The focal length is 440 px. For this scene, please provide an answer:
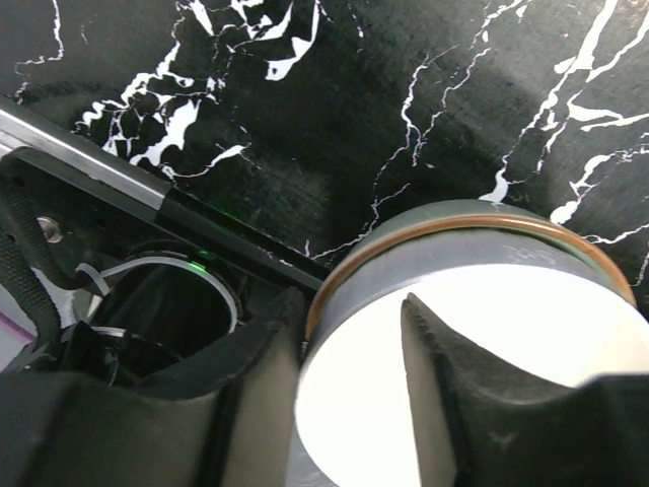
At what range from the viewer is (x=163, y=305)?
0.664 ft

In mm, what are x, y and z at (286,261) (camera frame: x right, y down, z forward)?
(-19, 9, 230)

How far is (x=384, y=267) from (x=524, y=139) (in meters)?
0.095

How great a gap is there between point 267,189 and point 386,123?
2.50 inches

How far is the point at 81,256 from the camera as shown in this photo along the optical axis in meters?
0.249

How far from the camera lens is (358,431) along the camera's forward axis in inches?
5.96

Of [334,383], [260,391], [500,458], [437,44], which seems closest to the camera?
[500,458]

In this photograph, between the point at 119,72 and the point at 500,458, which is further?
the point at 119,72

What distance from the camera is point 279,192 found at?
20.7 cm

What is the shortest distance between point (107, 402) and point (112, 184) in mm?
203

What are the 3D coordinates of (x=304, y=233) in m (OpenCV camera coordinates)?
(-0.009, -0.005, 0.219)

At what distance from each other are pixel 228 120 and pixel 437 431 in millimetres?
154

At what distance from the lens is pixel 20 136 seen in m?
0.209

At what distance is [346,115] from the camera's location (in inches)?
7.12

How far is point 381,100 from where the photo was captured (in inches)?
6.90

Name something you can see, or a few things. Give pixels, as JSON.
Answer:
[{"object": "white bowl", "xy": [514, 325]}]

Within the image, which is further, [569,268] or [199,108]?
[199,108]

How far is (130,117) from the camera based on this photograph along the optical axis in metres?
0.195
